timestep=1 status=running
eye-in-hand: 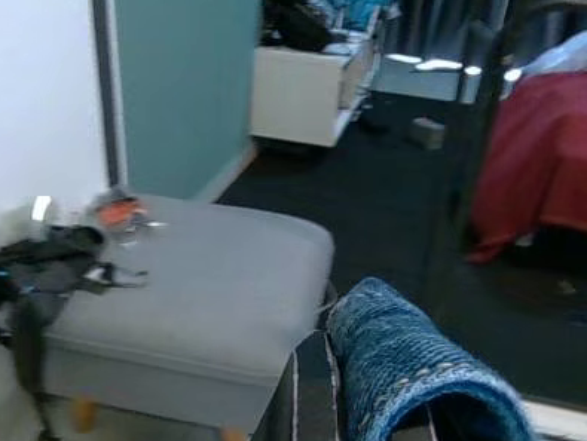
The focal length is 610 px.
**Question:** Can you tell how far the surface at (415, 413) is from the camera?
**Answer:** 0.2 feet, roughly.

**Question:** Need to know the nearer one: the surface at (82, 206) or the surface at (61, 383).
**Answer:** That would be the surface at (61, 383).

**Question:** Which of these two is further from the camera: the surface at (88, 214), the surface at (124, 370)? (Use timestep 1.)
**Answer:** I think the surface at (88, 214).

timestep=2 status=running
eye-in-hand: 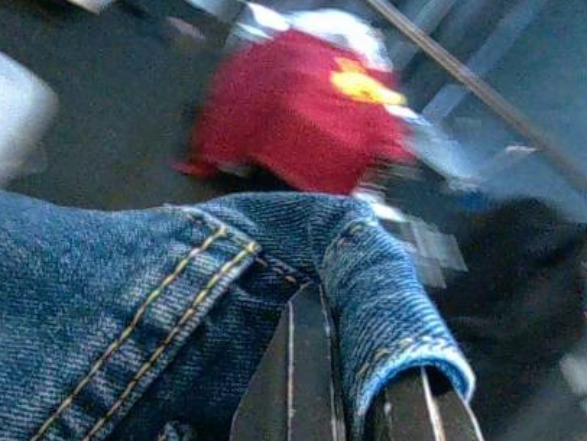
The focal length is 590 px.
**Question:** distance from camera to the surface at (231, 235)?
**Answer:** Its depth is about 0.4 feet.

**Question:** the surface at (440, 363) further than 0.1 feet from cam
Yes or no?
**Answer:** yes

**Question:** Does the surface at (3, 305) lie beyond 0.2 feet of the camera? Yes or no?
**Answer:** yes

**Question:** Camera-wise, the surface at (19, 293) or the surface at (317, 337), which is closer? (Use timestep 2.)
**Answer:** The surface at (317, 337) is closer.

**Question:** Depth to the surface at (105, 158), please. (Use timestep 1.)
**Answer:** About 4.4 feet from the camera.

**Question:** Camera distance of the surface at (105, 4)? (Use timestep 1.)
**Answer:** Somewhere near 4.1 feet.

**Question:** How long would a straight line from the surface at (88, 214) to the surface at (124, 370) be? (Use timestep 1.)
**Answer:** Around 1.5 feet.

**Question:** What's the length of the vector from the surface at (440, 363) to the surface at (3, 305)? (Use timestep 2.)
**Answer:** Around 0.3 feet.

